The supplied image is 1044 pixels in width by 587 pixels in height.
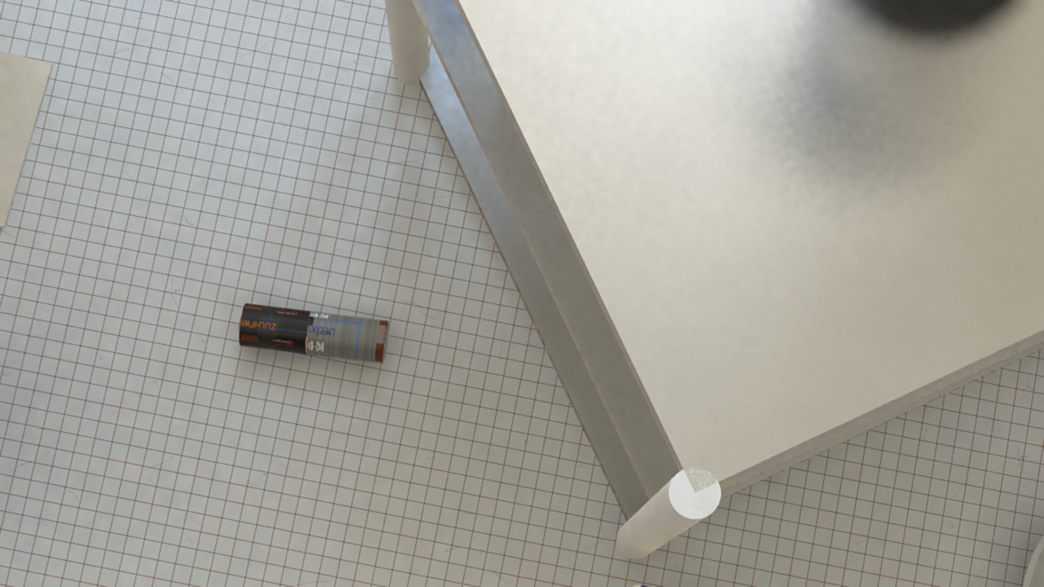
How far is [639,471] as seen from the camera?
88.0cm

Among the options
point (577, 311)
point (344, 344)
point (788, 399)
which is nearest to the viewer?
point (788, 399)

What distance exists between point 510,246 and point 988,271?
1.050ft

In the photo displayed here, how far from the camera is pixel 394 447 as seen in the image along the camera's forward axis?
1.025m

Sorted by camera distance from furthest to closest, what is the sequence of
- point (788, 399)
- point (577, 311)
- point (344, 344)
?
point (344, 344) > point (577, 311) > point (788, 399)

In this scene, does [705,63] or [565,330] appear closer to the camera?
[705,63]

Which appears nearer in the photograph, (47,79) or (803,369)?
(803,369)

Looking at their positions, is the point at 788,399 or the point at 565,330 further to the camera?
the point at 565,330

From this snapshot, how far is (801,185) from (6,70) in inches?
18.17

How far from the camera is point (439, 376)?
1.031 meters

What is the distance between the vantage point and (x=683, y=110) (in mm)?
770

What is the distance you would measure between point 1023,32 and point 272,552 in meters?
0.444

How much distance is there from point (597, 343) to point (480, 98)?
117 millimetres

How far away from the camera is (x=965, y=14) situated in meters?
0.778

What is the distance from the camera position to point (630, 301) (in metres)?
0.757

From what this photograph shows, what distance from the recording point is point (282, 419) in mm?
1026

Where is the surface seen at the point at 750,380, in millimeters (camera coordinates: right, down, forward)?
(81, 31, 753)

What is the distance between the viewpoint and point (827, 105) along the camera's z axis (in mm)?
771

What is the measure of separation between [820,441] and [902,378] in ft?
0.437

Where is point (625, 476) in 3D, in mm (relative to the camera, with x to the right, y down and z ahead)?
(49, 88, 1012)

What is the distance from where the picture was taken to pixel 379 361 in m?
1.018

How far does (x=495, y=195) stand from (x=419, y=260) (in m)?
0.050

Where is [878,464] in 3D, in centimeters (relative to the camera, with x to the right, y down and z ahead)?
(17.3, 8.3, 102.9)
